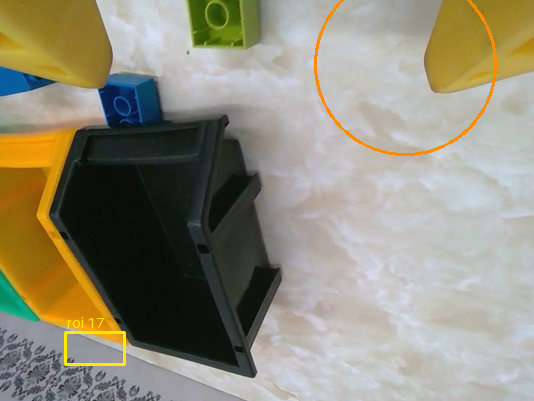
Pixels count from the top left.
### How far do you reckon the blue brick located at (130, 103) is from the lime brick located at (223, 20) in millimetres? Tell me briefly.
Roughly 88 millimetres.

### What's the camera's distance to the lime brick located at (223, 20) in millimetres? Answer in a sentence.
I'd estimate 176 millimetres.

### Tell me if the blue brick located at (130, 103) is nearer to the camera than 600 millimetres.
yes

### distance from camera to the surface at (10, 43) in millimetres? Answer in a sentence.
I'd estimate 70 millimetres.

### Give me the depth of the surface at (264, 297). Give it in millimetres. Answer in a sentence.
That's 258 millimetres.

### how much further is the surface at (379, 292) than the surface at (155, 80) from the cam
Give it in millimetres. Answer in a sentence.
The gap is 35 millimetres.

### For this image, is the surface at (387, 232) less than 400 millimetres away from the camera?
yes

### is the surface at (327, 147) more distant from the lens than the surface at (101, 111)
no

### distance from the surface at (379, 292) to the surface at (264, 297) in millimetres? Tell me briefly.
Estimated: 91 millimetres.

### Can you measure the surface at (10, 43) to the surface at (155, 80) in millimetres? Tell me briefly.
Roughly 168 millimetres.

